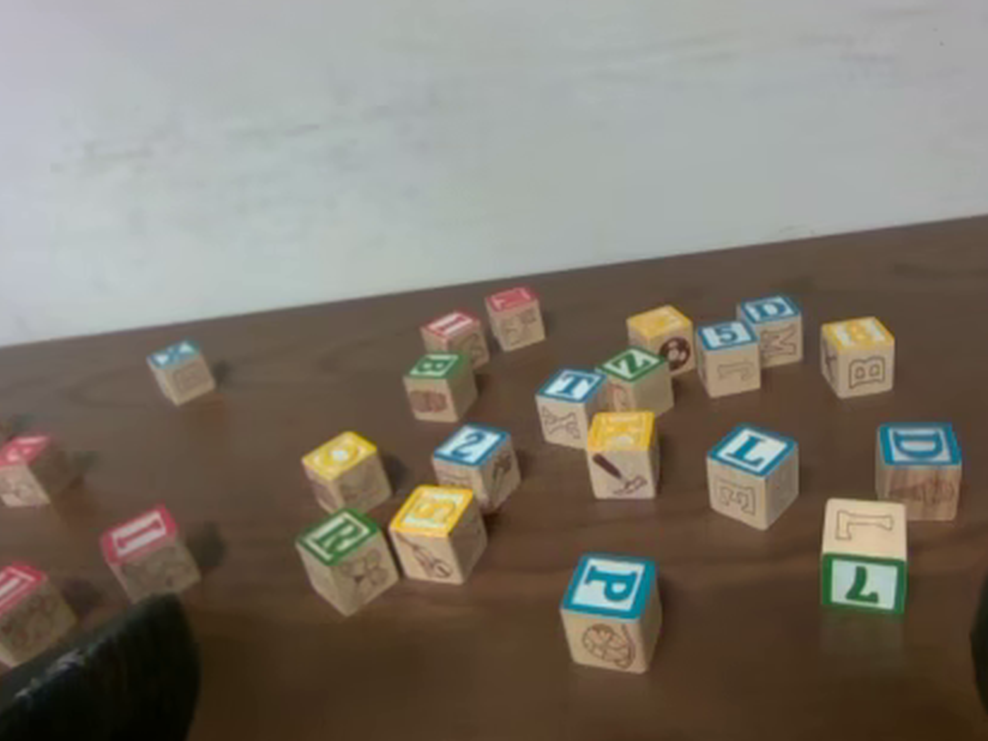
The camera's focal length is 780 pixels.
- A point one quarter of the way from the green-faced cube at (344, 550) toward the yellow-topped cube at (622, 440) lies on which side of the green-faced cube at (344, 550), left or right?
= right
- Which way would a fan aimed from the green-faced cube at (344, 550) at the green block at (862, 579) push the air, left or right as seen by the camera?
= right
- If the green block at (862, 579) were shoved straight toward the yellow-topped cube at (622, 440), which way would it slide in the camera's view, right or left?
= left
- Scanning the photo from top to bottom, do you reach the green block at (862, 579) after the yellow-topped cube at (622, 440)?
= yes
